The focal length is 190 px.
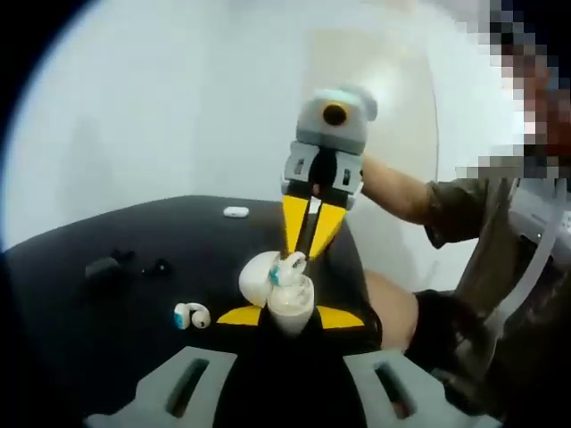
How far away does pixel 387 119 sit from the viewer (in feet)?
1.947

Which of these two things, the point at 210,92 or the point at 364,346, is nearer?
the point at 364,346

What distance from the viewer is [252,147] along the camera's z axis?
70.5 centimetres

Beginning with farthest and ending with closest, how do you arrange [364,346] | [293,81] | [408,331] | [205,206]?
1. [293,81]
2. [205,206]
3. [408,331]
4. [364,346]

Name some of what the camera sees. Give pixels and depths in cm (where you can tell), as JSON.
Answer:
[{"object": "open white charging case", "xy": [278, 290], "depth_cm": 9.3}, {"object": "black bench", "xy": [107, 330]}, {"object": "white earphone", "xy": [287, 267], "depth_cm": 10.0}]

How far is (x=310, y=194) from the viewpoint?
0.155 m

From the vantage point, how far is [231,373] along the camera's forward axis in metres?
0.048

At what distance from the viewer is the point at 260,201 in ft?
2.271

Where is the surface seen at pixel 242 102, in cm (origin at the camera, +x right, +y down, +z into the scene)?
(-20.3, -48.8, 65.7)

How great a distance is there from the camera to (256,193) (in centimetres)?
75.0

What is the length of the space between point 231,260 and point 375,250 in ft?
2.165

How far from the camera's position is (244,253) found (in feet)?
0.792

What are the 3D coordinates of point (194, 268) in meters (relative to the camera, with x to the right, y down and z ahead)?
(-0.107, 0.054, 0.184)

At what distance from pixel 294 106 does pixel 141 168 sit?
2.044 ft

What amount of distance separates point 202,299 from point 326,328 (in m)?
0.110

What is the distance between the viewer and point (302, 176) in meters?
0.167

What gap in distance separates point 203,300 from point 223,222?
261 millimetres

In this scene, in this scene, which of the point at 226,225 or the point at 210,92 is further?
the point at 210,92
